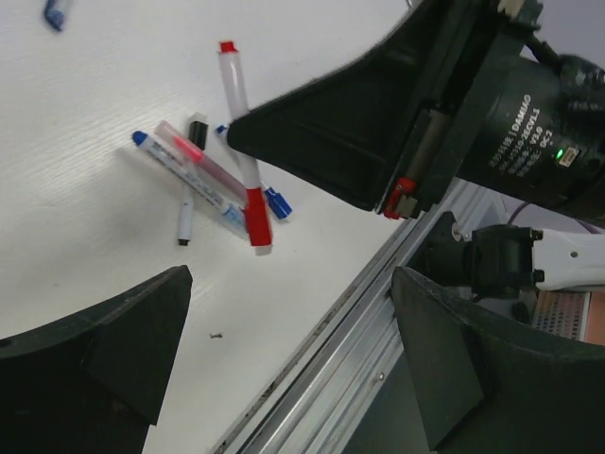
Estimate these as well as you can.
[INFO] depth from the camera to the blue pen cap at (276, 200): 36 centimeters.
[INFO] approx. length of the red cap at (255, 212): 3 centimeters.
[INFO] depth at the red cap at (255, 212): 20 centimeters.
